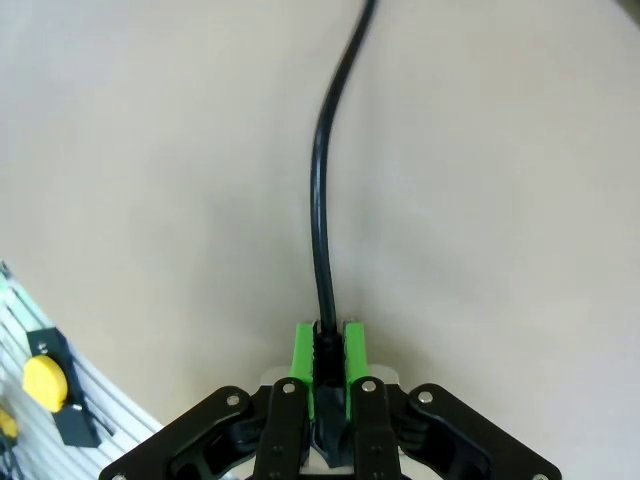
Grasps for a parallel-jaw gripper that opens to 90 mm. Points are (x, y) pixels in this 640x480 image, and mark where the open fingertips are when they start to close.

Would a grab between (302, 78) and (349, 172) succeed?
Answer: No

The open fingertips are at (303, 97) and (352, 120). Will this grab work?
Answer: Yes

